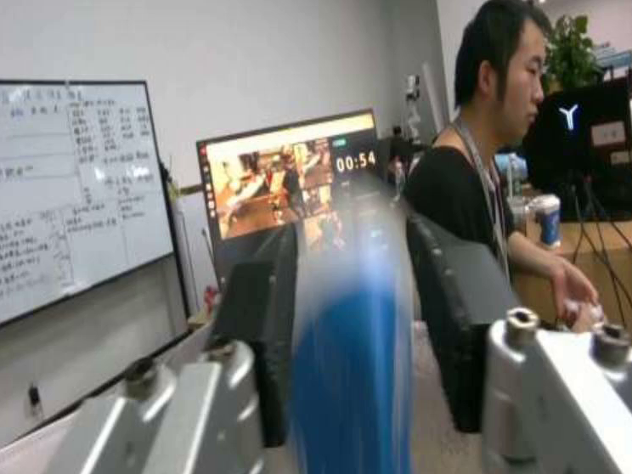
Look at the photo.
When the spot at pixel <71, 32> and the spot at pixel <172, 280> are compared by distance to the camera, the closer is the spot at pixel <71, 32>.
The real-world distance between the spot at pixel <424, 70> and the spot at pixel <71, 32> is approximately 14.3ft.
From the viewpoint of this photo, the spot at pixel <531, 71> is 3.0ft away.
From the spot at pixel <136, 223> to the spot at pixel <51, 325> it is 2.0ft.
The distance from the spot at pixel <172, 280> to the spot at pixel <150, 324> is 0.9ft.
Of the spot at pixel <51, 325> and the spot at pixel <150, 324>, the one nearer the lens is the spot at pixel <51, 325>.
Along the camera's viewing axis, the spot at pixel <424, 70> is 18.1ft out.
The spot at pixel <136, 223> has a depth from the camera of 8.5ft.
